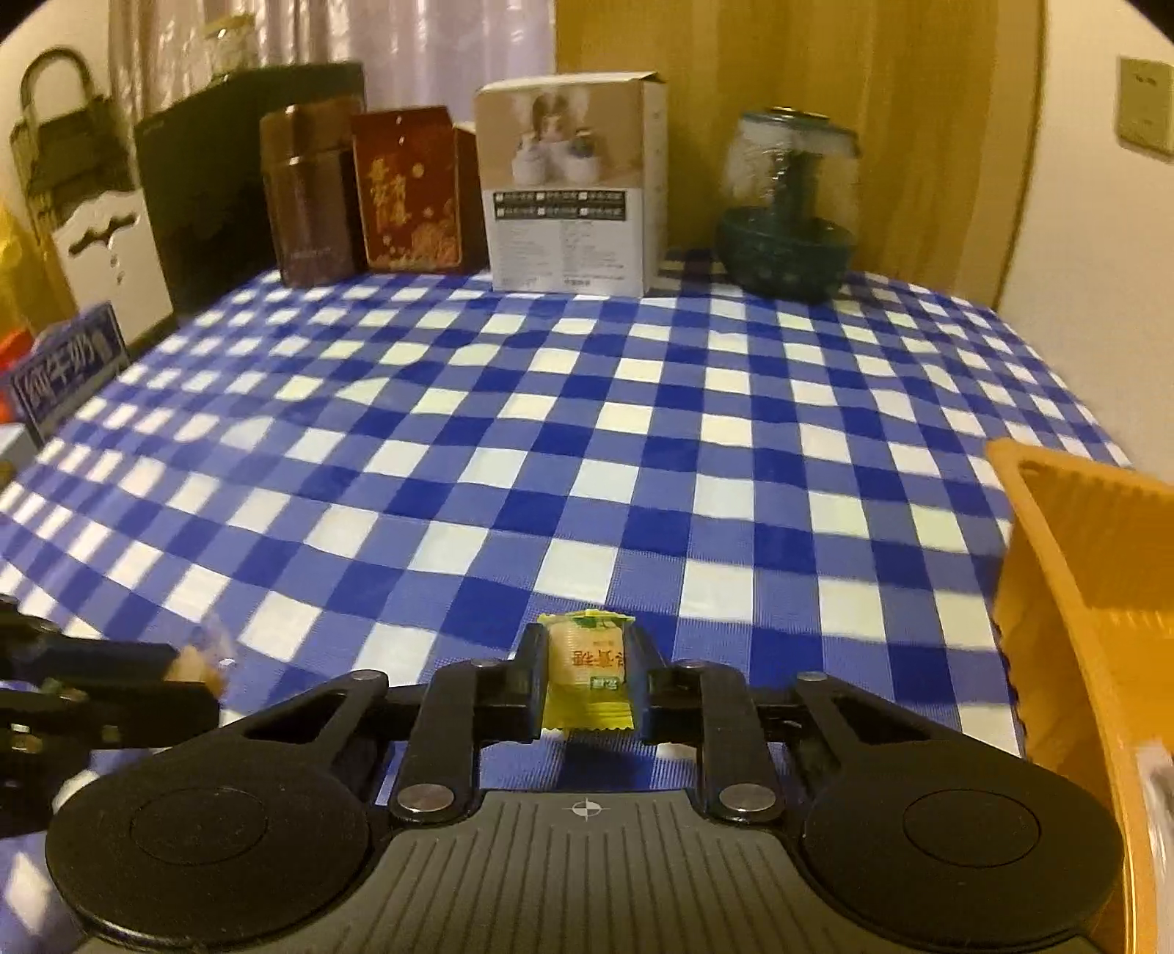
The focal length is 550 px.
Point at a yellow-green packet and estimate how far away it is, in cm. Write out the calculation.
Pixel: (585, 643)
Edges: (585, 609), (585, 729)
Size in the image = 729 - 609 = 120 px
Real size ≈ 3.1 cm
Depth = focal length * real size / size in the image = 550 * 3.1 / 120 = 14.2 cm
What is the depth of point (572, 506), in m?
0.24
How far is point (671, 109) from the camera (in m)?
0.42
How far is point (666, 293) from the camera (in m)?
0.43
